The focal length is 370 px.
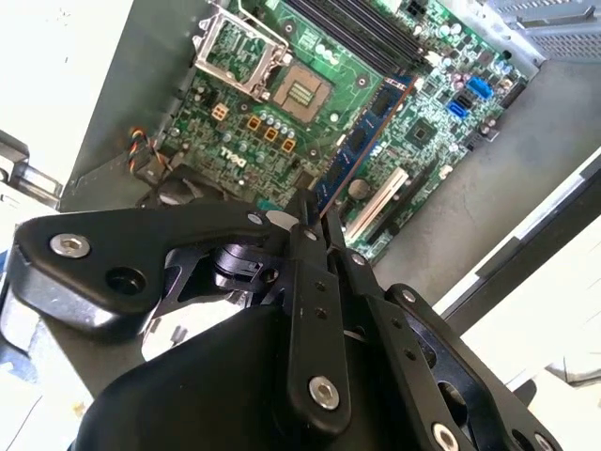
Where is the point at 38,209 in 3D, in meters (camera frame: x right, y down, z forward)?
(-0.150, -0.009, 0.212)

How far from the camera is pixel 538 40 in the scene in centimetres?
29.0

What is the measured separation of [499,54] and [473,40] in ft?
0.081

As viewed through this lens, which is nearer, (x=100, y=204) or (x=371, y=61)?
(x=100, y=204)

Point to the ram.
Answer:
(367,132)

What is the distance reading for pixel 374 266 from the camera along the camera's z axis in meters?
0.398

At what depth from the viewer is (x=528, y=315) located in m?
0.457

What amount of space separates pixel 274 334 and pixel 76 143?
0.621ft

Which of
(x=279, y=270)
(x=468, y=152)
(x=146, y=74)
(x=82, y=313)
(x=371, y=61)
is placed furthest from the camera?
(x=468, y=152)

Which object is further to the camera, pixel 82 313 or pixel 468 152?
pixel 468 152

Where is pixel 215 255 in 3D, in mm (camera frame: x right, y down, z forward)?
(-24, 9, 108)

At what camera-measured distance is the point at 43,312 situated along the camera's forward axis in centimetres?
6.7

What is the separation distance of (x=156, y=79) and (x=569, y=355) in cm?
81.2

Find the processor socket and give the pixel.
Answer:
(300, 88)

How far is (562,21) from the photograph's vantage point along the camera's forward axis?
235mm

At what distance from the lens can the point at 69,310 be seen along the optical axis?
6.6 cm

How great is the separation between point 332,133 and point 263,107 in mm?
67

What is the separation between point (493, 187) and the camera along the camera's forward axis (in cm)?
29.1

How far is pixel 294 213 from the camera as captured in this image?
0.147 meters
